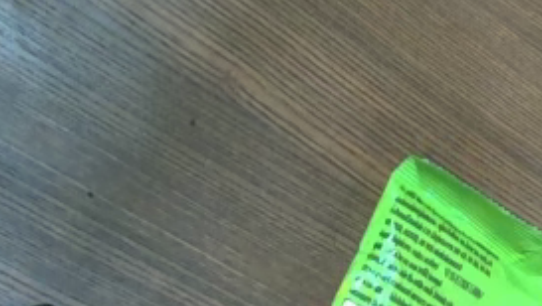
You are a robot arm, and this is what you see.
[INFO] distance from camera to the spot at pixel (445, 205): 25.3 centimetres
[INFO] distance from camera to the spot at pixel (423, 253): 24.5 centimetres
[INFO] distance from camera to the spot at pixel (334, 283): 26.3 centimetres
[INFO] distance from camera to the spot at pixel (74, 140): 25.7 centimetres
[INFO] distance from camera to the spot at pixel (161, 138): 26.1 centimetres
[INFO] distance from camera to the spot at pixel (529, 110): 28.0 centimetres
